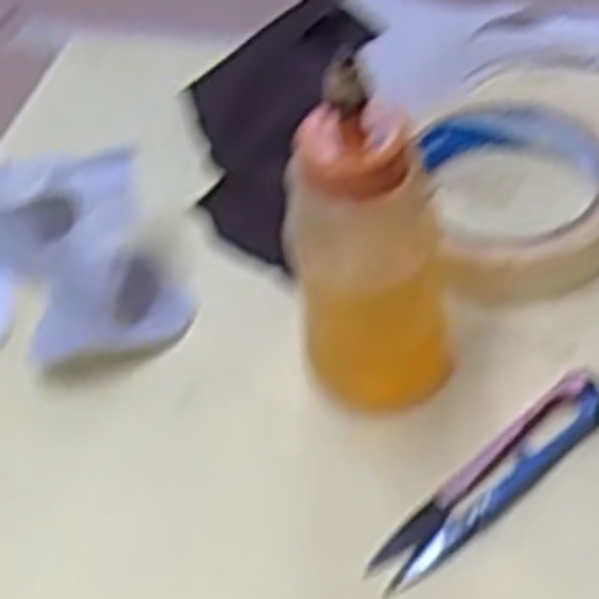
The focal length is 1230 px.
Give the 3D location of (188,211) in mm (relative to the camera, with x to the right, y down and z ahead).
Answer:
(-47, -37, 518)

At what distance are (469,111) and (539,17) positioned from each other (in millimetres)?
95

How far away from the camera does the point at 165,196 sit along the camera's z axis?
51.9cm

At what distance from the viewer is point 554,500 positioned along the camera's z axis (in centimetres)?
41.0

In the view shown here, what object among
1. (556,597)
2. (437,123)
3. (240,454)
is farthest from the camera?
(437,123)

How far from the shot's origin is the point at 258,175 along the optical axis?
51.5cm

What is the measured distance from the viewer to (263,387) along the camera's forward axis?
17.77 inches

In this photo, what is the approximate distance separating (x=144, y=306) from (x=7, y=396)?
60 mm

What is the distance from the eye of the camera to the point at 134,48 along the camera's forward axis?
1.969 ft

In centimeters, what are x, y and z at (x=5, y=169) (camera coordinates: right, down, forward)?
(-12.7, -5.6, 53.0)

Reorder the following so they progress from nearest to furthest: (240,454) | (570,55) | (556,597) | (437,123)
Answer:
(556,597), (240,454), (437,123), (570,55)

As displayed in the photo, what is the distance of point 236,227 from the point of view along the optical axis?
0.508 meters

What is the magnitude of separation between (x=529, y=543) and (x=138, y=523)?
0.423ft

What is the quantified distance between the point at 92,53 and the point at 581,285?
272mm

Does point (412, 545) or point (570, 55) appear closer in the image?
point (412, 545)

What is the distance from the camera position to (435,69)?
1.810 feet

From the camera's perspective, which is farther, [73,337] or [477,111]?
[477,111]

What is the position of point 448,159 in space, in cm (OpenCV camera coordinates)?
(6.4, -6.0, 52.1)

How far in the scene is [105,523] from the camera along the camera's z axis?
0.424 meters

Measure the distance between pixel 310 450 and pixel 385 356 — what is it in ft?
0.135

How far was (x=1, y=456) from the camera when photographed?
44.7 cm

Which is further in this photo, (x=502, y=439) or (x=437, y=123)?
(x=437, y=123)
